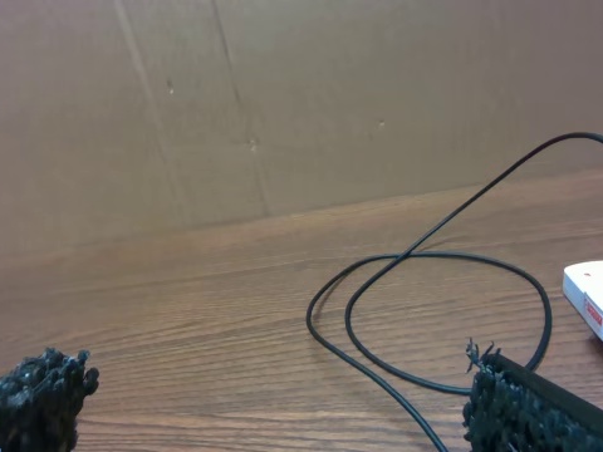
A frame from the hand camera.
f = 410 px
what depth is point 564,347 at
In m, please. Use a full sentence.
In camera coordinates, point 564,347 has a depth of 0.316 meters.
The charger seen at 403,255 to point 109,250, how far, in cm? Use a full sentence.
The straight-line distance between the charger seen at 403,255 and point 109,250 is 48.9 centimeters.
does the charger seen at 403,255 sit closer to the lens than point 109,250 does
yes
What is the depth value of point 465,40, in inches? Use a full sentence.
Point 465,40 has a depth from the camera of 20.4 inches.
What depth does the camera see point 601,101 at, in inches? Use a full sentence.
Seen from the camera, point 601,101 lies at a depth of 20.9 inches.
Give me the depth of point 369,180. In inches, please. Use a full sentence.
From the viewpoint of this photo, point 369,180 is 24.1 inches away.
